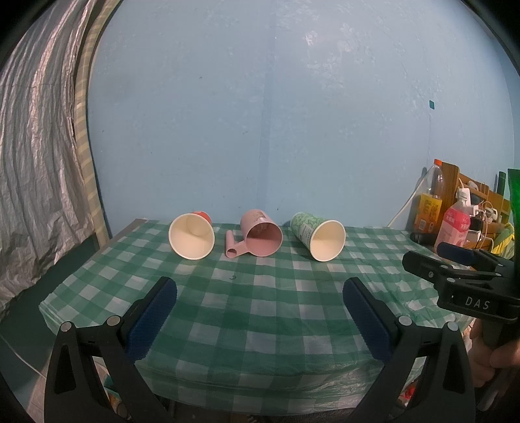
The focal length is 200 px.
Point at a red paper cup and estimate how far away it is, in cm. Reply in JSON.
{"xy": [192, 236], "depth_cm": 39.0}
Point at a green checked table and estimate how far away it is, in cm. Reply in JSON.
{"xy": [260, 309], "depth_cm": 25.8}
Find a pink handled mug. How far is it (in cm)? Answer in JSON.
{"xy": [260, 237], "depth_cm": 43.0}
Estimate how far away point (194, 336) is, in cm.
20.2
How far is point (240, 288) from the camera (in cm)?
29.6
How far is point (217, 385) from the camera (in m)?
0.147
